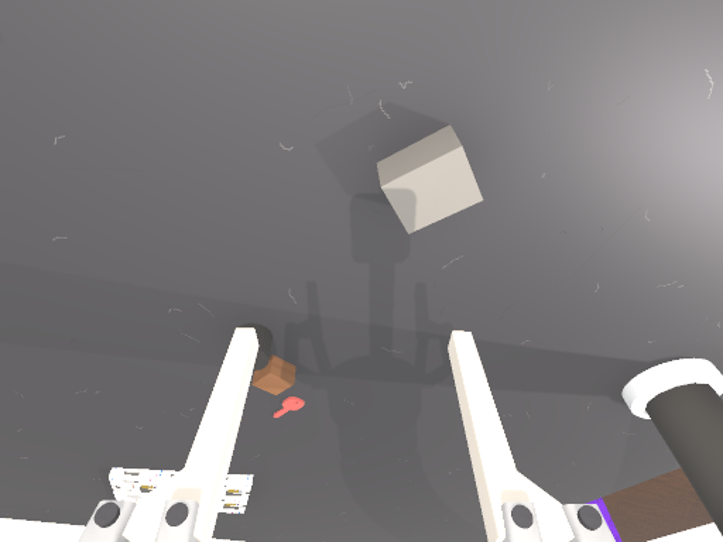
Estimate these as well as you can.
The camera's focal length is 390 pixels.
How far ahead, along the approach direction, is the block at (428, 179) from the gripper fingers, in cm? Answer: About 10.6 cm along the axis.
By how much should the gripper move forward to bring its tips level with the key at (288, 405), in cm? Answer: 12.9 cm in the pointing direction.
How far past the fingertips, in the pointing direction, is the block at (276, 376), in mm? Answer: Still 112 mm.
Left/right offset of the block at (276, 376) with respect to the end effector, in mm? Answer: That's 71 mm to the left.
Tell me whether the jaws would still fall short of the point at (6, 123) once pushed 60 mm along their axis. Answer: Yes.
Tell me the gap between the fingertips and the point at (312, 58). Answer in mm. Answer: About 142 mm.
